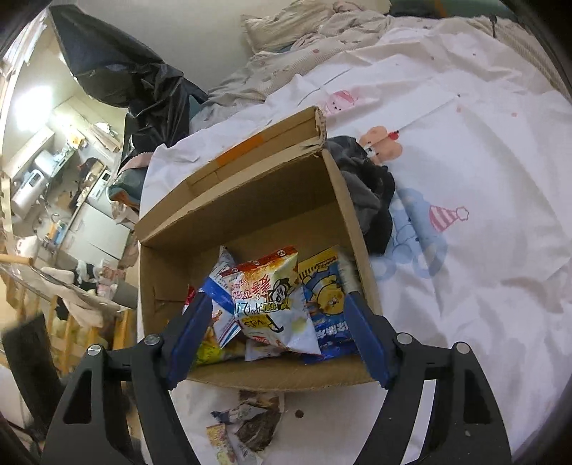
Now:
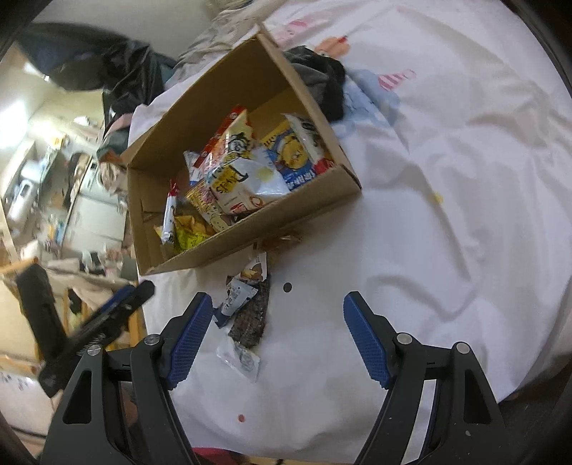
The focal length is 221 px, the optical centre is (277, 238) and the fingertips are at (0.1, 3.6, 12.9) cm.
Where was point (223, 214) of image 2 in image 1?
[243, 336]
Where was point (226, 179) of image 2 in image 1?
[258, 320]
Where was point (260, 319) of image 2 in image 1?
[268, 433]
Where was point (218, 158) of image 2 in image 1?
[253, 291]
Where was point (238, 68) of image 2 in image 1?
[288, 175]
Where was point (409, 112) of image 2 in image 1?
[452, 267]
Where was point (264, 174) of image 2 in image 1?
[298, 325]
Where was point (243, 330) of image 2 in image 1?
[251, 436]
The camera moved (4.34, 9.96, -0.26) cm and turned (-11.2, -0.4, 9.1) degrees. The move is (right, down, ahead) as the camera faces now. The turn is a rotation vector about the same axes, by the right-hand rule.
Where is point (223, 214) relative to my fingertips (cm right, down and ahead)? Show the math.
In image 1: (243, 336)
Lens distortion: too large to triangulate
Depth ~ 24.6 cm
Right of the camera ~ -6.2 cm
Down from the camera ~ -2.7 cm
From the fingertips = (right, down, depth) - fingertips = (-6.2, -2.7, 24.6) - (0.1, 3.6, 12.9) = (-6.3, -6.3, 11.7) cm
Between the fingers? no
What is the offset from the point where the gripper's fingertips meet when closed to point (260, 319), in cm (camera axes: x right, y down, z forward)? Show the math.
In image 1: (268, 433)
Lens distortion: too large to triangulate
Depth ~ 22.2 cm
Right of the camera ~ -1.8 cm
Down from the camera ~ 8.6 cm
From the fingertips = (right, down, depth) - fingertips = (-1.8, 8.6, 22.2) - (0.1, 3.6, 12.9) = (-1.9, 5.0, 9.3) cm
Between the fingers? no
